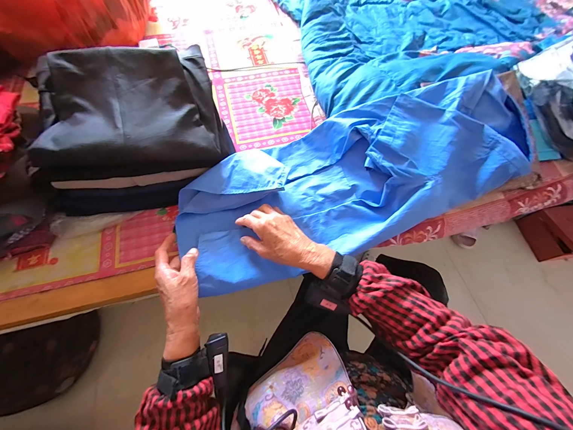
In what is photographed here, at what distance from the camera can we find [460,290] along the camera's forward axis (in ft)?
3.695

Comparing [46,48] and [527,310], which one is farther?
[527,310]

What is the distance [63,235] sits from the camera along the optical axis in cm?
45.6

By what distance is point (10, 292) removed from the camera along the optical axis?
41.4cm

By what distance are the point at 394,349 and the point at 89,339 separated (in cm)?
103.6

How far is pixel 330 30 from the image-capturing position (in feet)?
2.258

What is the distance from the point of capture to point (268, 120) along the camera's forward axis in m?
0.625

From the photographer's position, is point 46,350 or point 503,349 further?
point 46,350

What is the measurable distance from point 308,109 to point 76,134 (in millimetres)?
484

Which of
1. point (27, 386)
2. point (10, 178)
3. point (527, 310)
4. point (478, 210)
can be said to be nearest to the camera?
point (10, 178)

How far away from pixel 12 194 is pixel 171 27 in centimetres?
68.0

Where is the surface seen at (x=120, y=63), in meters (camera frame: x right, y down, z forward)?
(-0.289, -0.264, 0.429)

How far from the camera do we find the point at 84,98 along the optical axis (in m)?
0.412

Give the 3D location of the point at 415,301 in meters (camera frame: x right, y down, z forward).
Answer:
(0.179, 0.119, 0.342)

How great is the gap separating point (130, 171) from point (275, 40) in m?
0.612

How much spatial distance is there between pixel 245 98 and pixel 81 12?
0.399 m

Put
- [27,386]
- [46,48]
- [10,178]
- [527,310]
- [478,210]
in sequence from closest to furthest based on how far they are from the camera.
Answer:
[10,178]
[478,210]
[46,48]
[27,386]
[527,310]

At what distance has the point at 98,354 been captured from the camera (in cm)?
89.9

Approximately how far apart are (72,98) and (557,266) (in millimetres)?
1870

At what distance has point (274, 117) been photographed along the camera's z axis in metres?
0.630

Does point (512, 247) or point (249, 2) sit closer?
point (249, 2)

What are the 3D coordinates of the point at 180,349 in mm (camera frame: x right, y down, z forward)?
(-146, 185, 339)

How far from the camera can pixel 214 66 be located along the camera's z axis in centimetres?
71.0
